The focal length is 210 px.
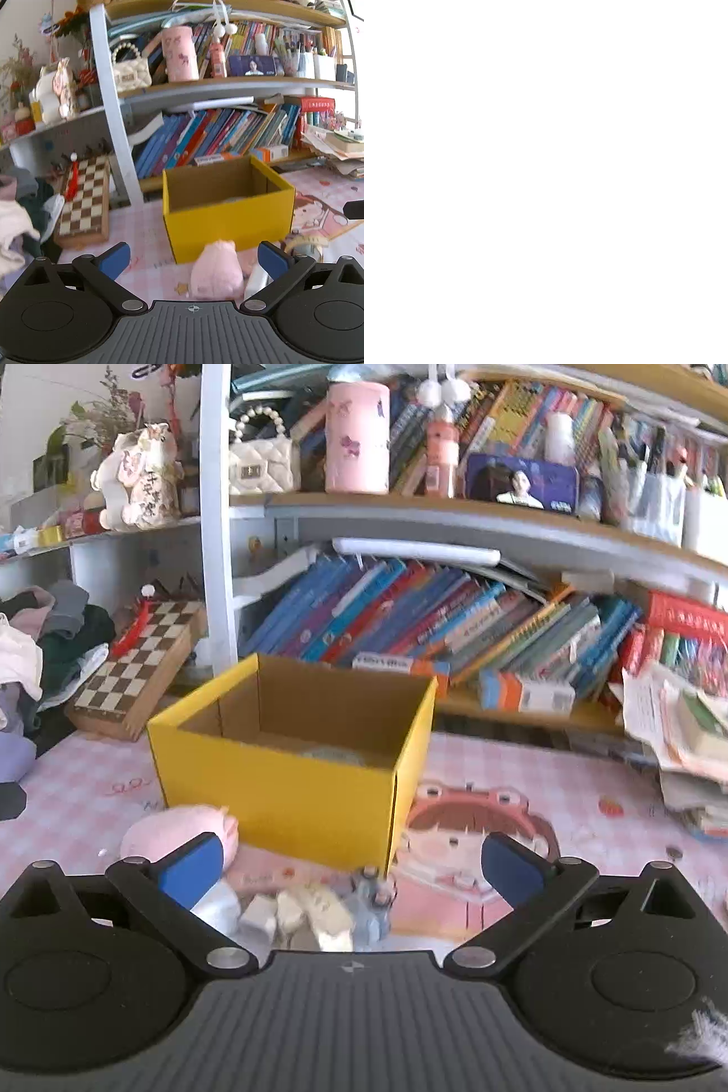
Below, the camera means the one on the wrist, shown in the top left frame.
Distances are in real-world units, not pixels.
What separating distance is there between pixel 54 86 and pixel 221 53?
0.463 meters

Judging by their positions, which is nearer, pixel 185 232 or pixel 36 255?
pixel 185 232

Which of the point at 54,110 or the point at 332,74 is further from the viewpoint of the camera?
the point at 332,74

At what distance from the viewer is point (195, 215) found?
336 millimetres

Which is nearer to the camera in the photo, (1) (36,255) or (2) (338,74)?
(1) (36,255)

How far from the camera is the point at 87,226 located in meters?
0.464

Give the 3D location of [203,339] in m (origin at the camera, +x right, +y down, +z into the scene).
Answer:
(0.005, 0.042, 0.044)

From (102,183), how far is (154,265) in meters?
0.282

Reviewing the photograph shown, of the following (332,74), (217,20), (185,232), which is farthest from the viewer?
(332,74)

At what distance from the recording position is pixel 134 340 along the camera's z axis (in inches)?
1.69

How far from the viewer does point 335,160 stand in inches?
22.29

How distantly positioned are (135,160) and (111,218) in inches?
8.27

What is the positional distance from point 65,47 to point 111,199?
0.615 m

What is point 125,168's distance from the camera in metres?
0.586

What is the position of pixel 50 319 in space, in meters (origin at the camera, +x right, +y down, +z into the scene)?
(-0.042, 0.041, 0.045)

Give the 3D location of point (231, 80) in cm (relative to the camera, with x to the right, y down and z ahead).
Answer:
(14.4, -30.6, 56.5)

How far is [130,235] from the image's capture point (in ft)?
1.611

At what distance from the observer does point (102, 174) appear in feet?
1.877

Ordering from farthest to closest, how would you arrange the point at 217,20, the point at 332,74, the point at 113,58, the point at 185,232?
the point at 332,74 > the point at 113,58 > the point at 217,20 > the point at 185,232

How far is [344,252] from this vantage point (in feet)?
0.990

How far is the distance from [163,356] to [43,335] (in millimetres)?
35

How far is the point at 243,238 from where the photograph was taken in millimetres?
367

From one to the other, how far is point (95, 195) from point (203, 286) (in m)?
0.381
